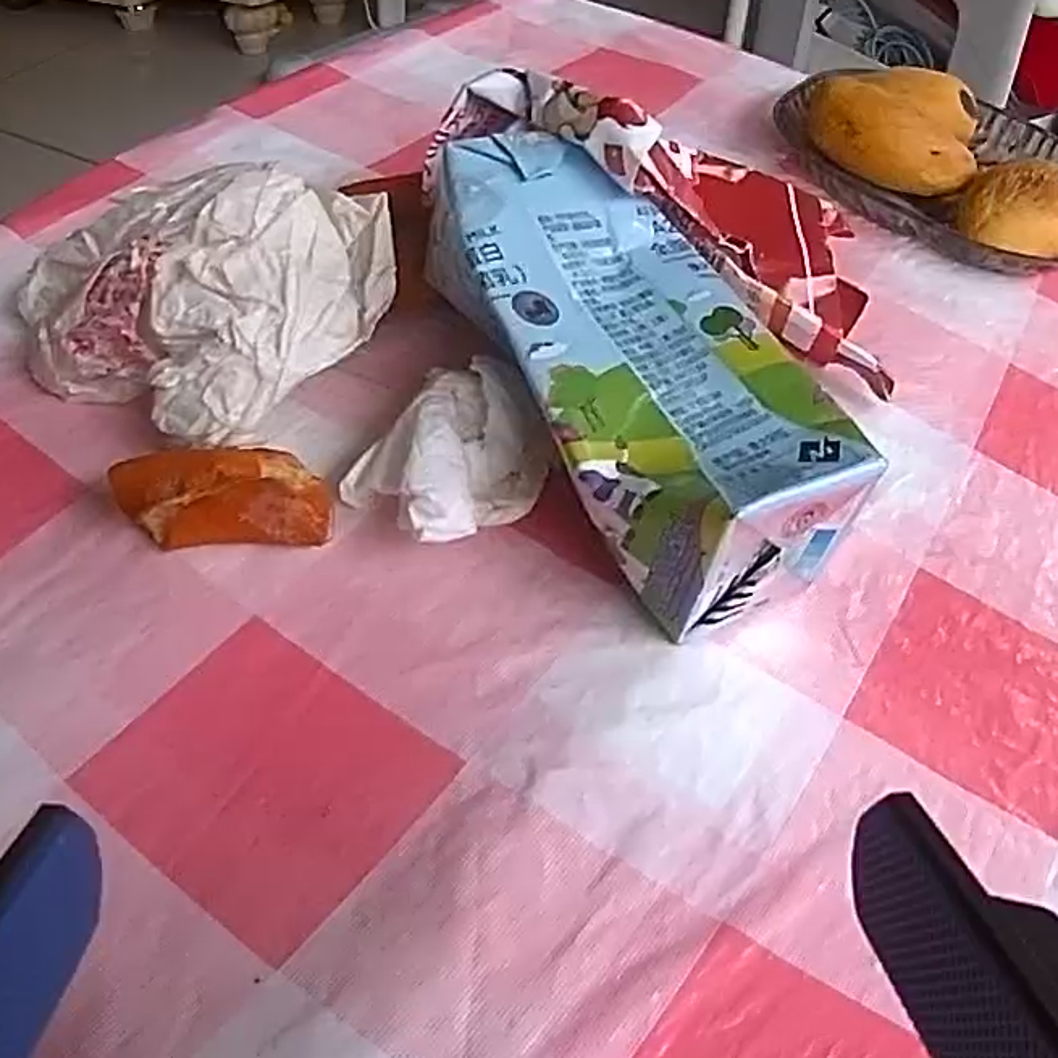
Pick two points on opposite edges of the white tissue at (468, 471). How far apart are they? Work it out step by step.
Physical span ~ 3.5 cm
Opposite edges: (401, 416), (522, 516)
Span in the image = sqrt((522 - 401)**2 + (516 - 416)**2) = 157 px
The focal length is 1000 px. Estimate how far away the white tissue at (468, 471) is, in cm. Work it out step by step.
Distance from the camera = focal length * physical span / span in the image = 1000 * 3.5 / 157 = 22.3 cm
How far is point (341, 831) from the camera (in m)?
0.176
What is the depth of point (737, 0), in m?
1.133
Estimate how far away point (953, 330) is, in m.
0.298
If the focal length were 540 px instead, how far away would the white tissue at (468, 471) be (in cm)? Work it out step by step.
Distance from the camera = focal length * physical span / span in the image = 540 * 3.5 / 157 = 12.0 cm
